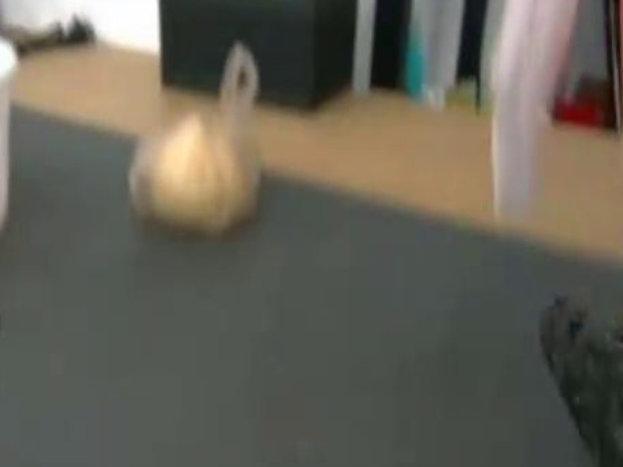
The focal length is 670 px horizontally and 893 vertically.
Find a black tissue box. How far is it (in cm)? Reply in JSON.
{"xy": [297, 30], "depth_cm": 69.1}
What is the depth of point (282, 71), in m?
0.718
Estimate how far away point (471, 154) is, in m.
0.635
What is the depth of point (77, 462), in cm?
33.1
